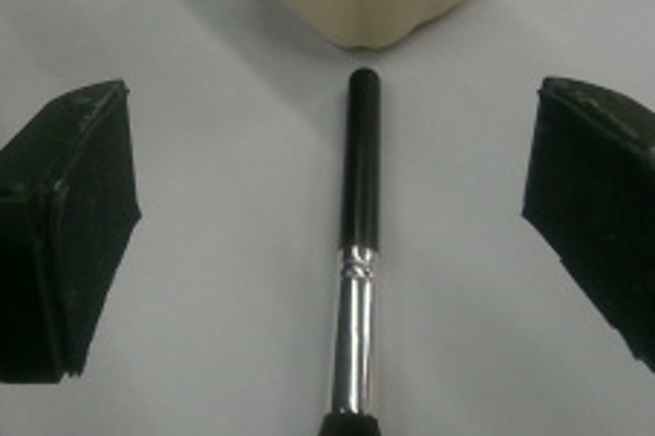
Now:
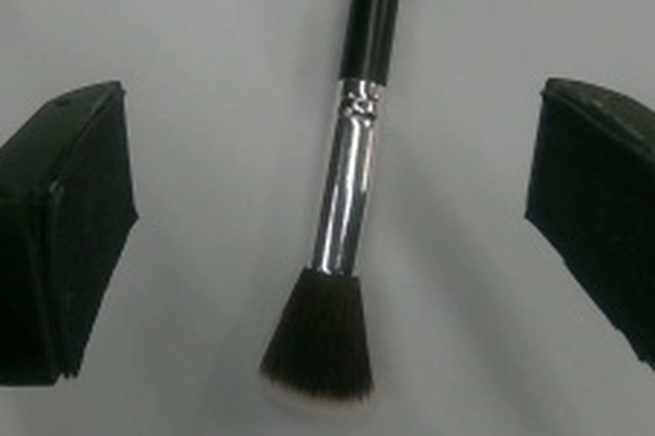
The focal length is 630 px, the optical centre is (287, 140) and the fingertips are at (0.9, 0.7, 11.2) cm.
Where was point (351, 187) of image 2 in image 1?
[357, 334]
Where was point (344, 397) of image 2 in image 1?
out of view
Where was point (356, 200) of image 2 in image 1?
[363, 344]
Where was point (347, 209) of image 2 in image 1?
[357, 354]
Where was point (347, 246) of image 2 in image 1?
[362, 385]
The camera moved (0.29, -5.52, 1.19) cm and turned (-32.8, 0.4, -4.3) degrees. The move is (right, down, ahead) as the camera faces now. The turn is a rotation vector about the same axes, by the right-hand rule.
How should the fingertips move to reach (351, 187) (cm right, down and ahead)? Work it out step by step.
Same point in image 1: (357, 334)
Lens distortion: small
With the camera's turn undone = (357, 334) rotated by (32.8, -0.4, 4.3) degrees = (351, -32)
Shift in y = -32 − 187 = -219 px
Pixels from centre = -32 − 140 = -172 px
Depth = (focal length × move down − pixels from centre × move ahead) ÷ shift = (630 × (-5.52) − (-172) × 1.19) ÷ (-219) = (-3477.6 − (-204.68)) ÷ (-219) = -3272.92 ÷ (-219) = 14.9 cm
Right of the camera = (x − centre x) × depth ÷ focal length = (351 − 287) × 14.9 ÷ 630 = 1.5 cm
Down from the camera = (y − centre y) × depth ÷ focal length = (187 − 140) × 14.9 ÷ 630 = 1.1 cm
From the fingertips = (right, down, depth) − fingertips = (1.5, 1.1, 14.9) − (0.9, 0.7, 11.2) = (0.6, 0.4, 3.7) cm
Would closing now pinch that exact spot? no
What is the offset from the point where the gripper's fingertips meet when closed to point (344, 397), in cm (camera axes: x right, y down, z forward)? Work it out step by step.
Same point in image 1: out of view, so can't triangulate
Depth by eye ≈ 13.8 cm
Right of the camera = (x − centre x) × depth ÷ focal length = (344 − 287) × 13.8 ÷ 630 = 1.2 cm
Down from the camera = (y − centre y) × depth ÷ focal length = (397 − 140) × 13.8 ÷ 630 = 5.6 cm
From the fingertips = (right, down, depth) − fingertips = (1.2, 5.6, 13.8) − (0.9, 0.7, 11.2) = (0.3, 4.9, 2.6) cm
Would closing now pinch that exact spot? no
